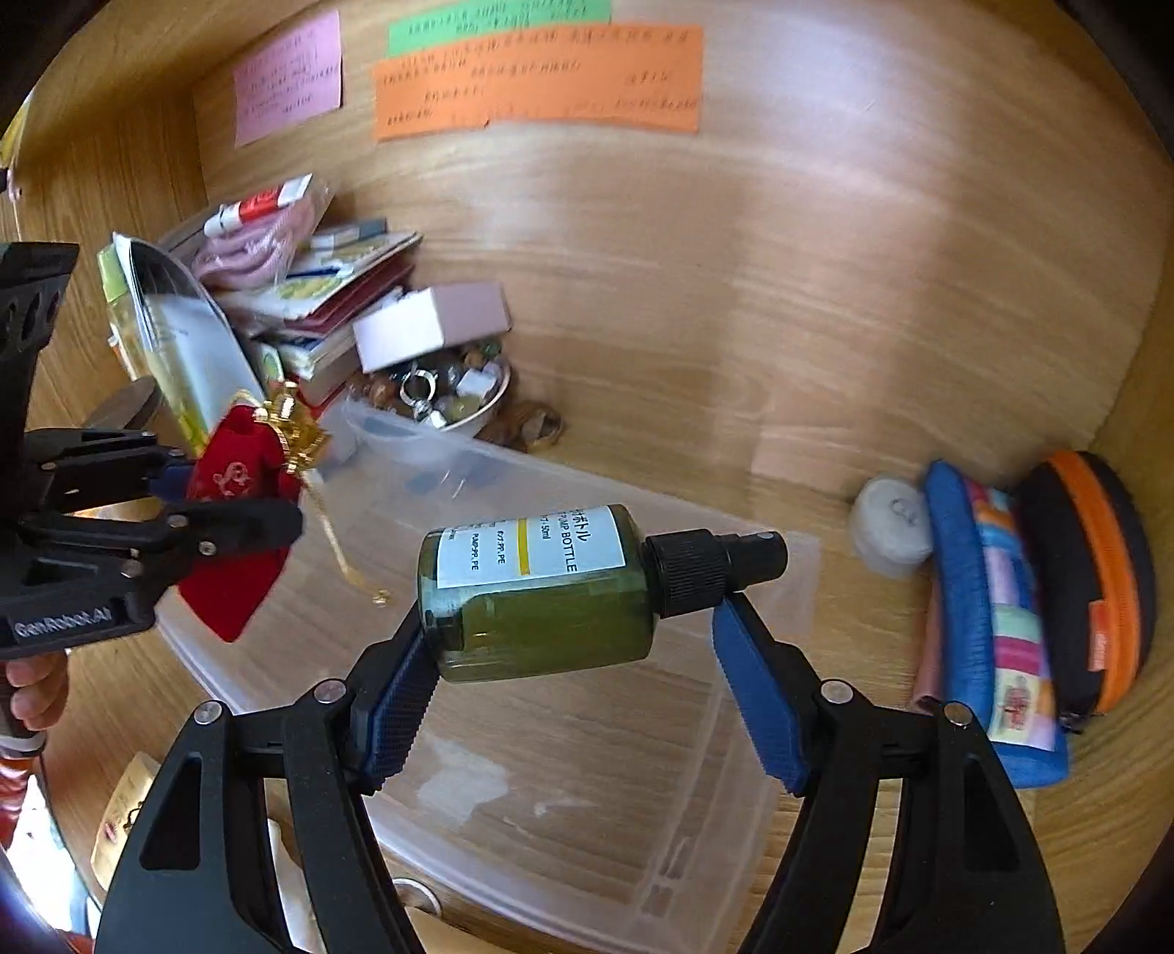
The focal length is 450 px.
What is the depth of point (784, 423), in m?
0.27
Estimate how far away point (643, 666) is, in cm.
20.7
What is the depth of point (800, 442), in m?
0.27
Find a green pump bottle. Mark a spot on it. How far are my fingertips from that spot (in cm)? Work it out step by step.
Where the fingertips would meet: pixel (583, 612), depth ≈ 12.9 cm
Green pump bottle: pixel (564, 591), depth ≈ 9.4 cm
Forward = object depth - fingertip depth = 9.4 - 12.9 = -3.5 cm
Right of the fingertips ≈ -0.4 cm
Down from the fingertips ≈ -1.5 cm
Straight-line distance = √(forward² + right² + down²) = √((-3.5)² + (-0.4)² + (-1.5)²) = 3.8 cm
